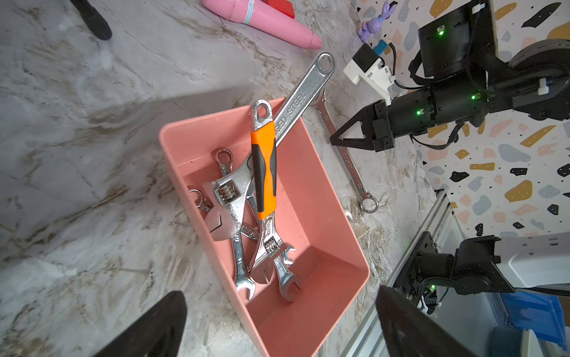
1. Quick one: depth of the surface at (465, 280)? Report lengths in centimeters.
It's 36.6 cm away.
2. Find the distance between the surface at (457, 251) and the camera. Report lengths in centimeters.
Depth: 42.0 cm.
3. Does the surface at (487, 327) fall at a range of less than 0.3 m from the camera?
No
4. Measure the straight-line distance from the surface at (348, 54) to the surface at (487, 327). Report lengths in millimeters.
Roughly 848 mm.
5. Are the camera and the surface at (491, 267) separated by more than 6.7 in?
Yes
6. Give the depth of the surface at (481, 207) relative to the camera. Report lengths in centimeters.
About 59.3 cm.
